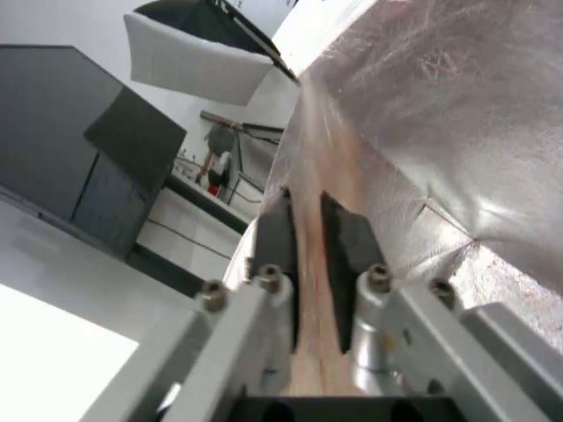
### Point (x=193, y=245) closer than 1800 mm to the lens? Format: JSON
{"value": true}

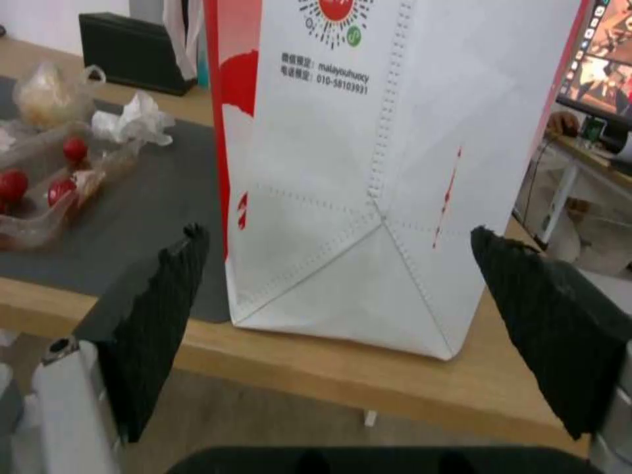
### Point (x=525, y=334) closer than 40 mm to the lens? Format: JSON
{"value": false}

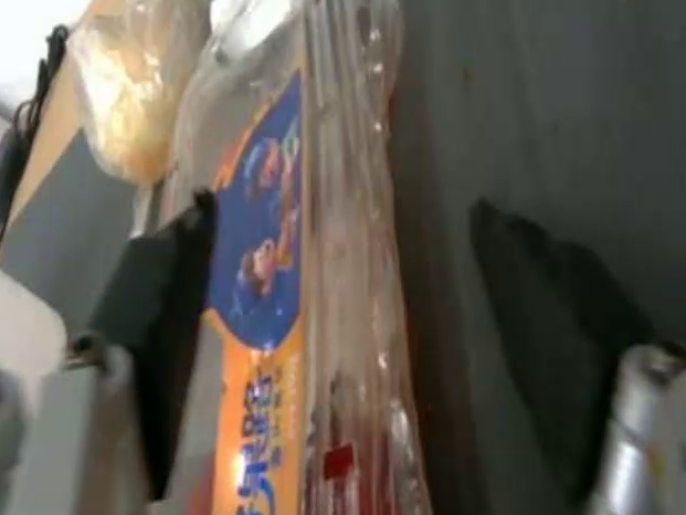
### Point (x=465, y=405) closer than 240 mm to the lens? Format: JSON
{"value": true}

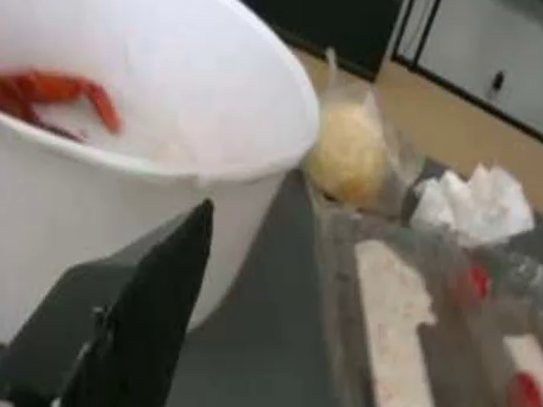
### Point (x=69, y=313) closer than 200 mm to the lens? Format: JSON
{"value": true}

